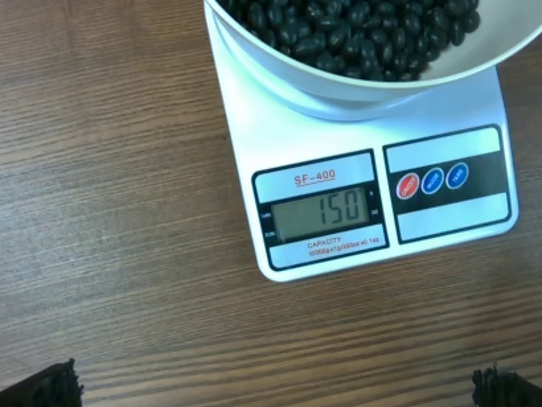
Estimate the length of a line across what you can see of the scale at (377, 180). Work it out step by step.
Real size ≈ 15.1 cm
Opposite edges: (233, 145), (500, 89)
Apparent size = √((500 − 233)² + (145 − 89)²) = 273 px
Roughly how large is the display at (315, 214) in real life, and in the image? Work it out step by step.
Real size ≈ 5.1 cm
Opposite edges: (274, 224), (365, 204)
Apparent size = √((365 − 274)² + (224 − 204)²) = 93 px
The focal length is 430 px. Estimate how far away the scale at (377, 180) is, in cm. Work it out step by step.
Depth = focal length × real size / apparent size = 430 × 15.1 / 273 = 23.8 cm
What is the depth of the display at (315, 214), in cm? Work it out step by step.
Depth = focal length × real size / apparent size = 430 × 5.1 / 93 = 23.6 cm
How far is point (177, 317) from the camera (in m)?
0.249
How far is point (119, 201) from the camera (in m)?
0.247
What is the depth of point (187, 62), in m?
0.250
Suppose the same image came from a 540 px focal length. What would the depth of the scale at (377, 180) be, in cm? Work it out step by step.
Depth = focal length × real size / apparent size = 540 × 15.1 / 273 = 29.9 cm
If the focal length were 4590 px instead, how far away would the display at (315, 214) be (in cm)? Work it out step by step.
Depth = focal length × real size / apparent size = 4590 × 5.1 / 93 = 251.7 cm
